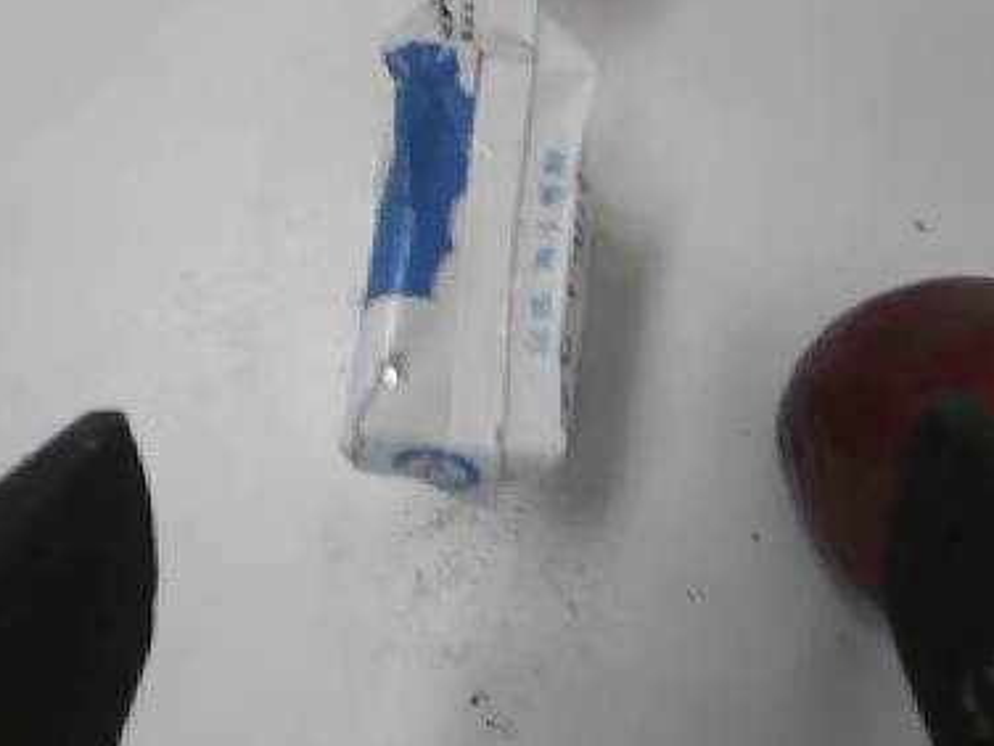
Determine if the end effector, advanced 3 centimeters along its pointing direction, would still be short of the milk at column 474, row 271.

yep

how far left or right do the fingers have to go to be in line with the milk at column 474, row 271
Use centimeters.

left: 0.7 centimeters

